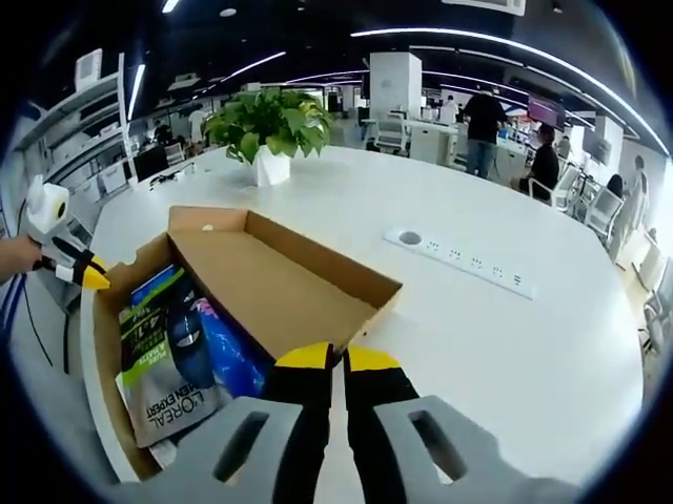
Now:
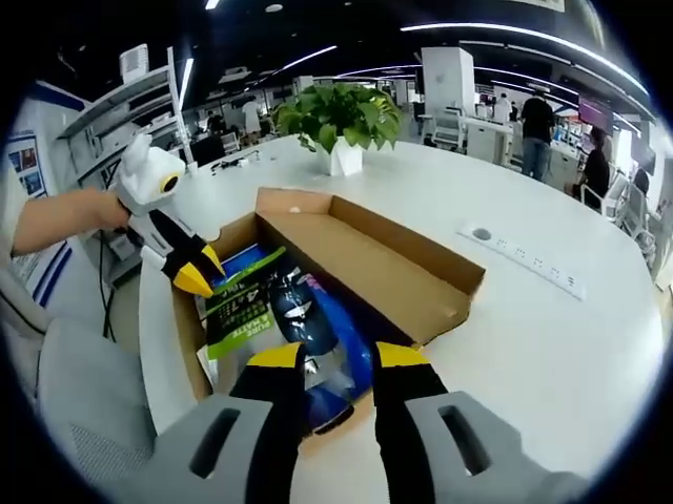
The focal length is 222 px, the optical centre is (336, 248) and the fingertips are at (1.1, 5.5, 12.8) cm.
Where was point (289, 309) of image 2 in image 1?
[182, 337]
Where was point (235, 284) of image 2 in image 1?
[142, 308]
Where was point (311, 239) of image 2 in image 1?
[212, 261]
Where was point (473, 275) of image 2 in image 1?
[386, 289]
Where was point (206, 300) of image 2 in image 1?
[121, 325]
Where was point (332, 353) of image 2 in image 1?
[213, 386]
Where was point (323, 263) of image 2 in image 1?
[212, 287]
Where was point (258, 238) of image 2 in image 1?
[172, 259]
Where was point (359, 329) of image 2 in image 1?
[248, 355]
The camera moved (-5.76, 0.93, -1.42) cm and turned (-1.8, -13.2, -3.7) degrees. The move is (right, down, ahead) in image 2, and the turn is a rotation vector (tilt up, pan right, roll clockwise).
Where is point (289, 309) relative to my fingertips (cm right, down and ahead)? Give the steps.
In image 1: (182, 337)
Lens distortion: too large to triangulate
Estimated depth ≈ 18.2 cm
Right of the camera ≈ -4.0 cm
Down from the camera ≈ 5.2 cm
Offset = (right, down, depth) - fingertips = (-4.0, 5.2, 18.2) - (1.1, 5.5, 12.8) = (-5.1, -0.3, 5.4) cm
Between the fingers? no
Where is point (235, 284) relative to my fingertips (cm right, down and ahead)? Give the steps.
In image 1: (142, 308)
Lens distortion: too large to triangulate
Estimated depth ≈ 22.6 cm
Right of the camera ≈ -11.3 cm
Down from the camera ≈ 4.0 cm
Offset = (right, down, depth) - fingertips = (-11.3, 4.0, 22.6) - (1.1, 5.5, 12.8) = (-12.4, -1.5, 9.8) cm
Between the fingers? no
